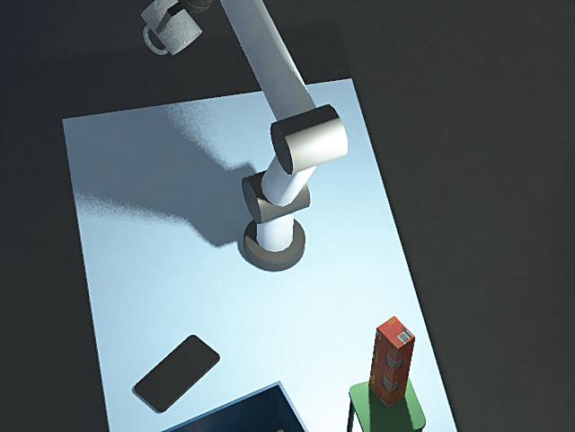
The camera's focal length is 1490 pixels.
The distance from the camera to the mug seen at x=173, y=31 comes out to 10 ft.
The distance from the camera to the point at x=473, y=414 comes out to 11 ft.
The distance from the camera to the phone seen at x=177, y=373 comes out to 9 ft.
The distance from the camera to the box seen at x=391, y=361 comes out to 8 ft.
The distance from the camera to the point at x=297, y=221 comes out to 10 ft.
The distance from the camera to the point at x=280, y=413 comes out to 9 ft.
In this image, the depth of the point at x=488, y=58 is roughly 13 ft.
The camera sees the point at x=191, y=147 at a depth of 10 ft.
